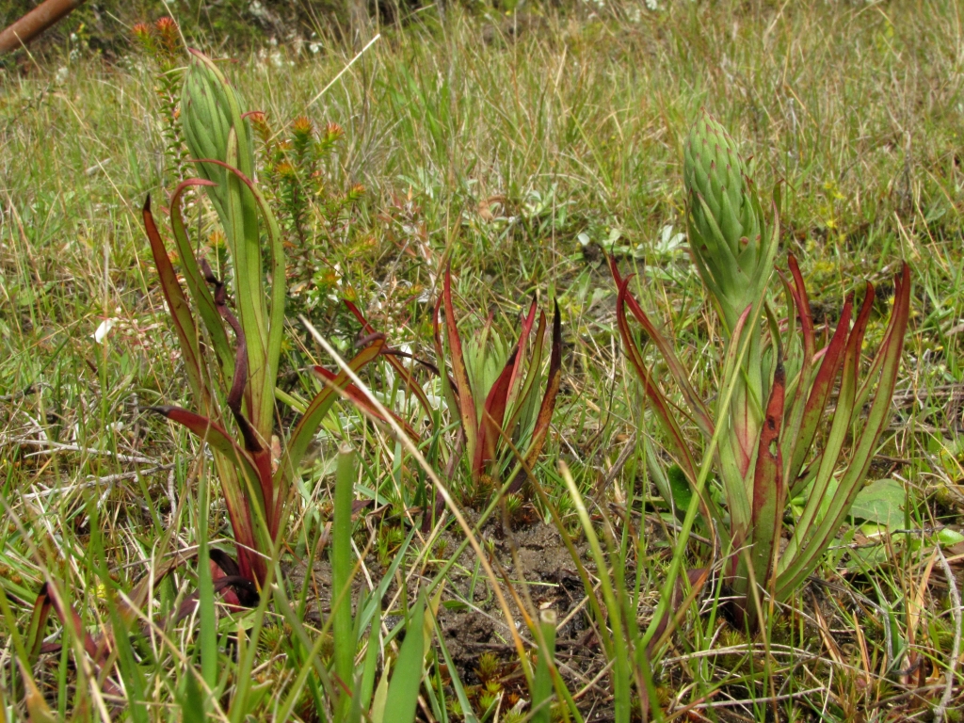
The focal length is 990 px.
Please work out how wide the grass blade @ 344,573 is.

~7 mm

Can you estimate how long the orchid plant @ 768,386 is?

~190 mm

Would the orchid plant @ 768,386 go between two walls 200 mm apart?

yes

What's the overall length of the red-edged leaf @ 862,448?

~137 mm

